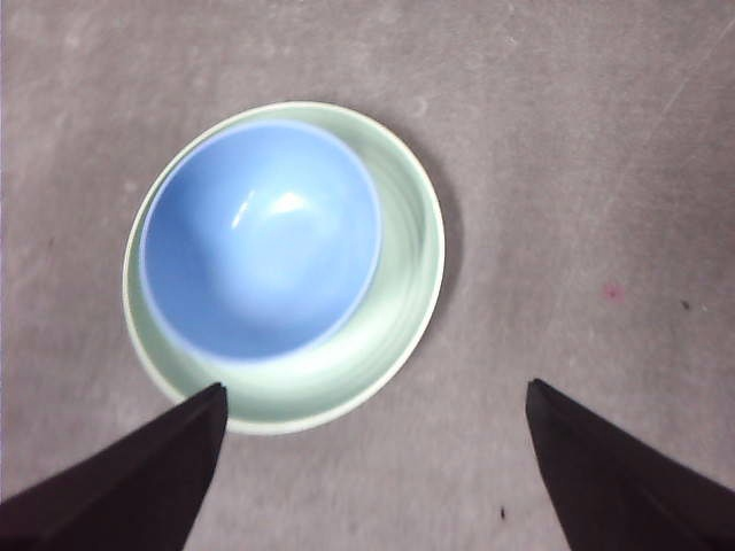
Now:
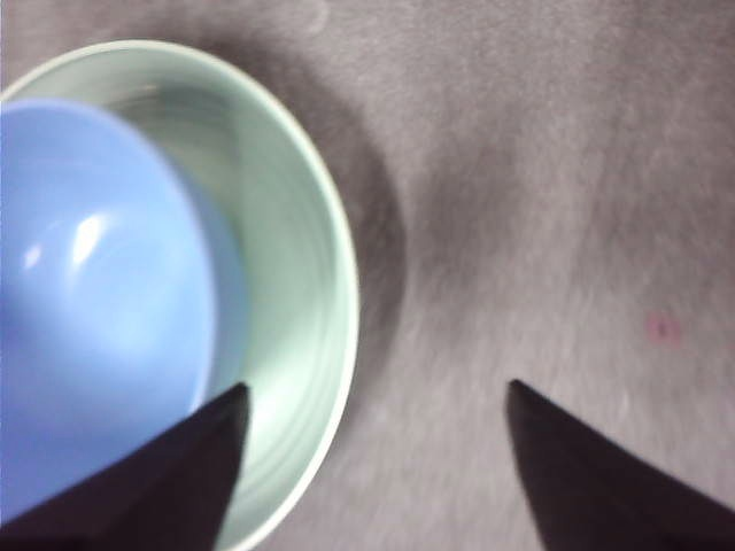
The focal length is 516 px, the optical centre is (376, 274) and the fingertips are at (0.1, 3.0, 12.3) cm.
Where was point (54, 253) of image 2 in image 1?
[249, 212]
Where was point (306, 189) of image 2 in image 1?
[406, 197]
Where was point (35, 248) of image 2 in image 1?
[243, 205]
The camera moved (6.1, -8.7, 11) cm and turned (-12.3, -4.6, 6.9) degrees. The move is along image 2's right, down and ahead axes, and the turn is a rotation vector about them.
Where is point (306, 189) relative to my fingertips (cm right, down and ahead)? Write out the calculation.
Match in image 1: (406, 197)
Lens distortion: small
Without the rotation = (406, 197) rotated by (12.3, 4.6, -6.9) degrees = (434, 71)
Shift in x = 434 - 306 = 128 px
Pixels from centre = 434 - 376 = 58 px
Depth = (focal length * move right - pixels from centre * move ahead) / shift = (516 * 6.1 - 58 * 11) / 128 = (3147.6 - 638) / 128 = 2509.6 / 128 = 19.6 cm
Right of the camera = (x - centre x) * depth / focal length = (306 - 376) * 19.6 / 516 = -2.7 cm
Down from the camera = (y - centre y) * depth / focal length = (189 - 274) * 19.6 / 516 = -3.2 cm
From the fingertips = (right, down, depth) - fingertips = (-2.7, -3.2, 19.6) - (0.1, 3.0, 12.3) = (-2.8, -6.2, 7.3) cm
Would closing now pinch that exact spot? no
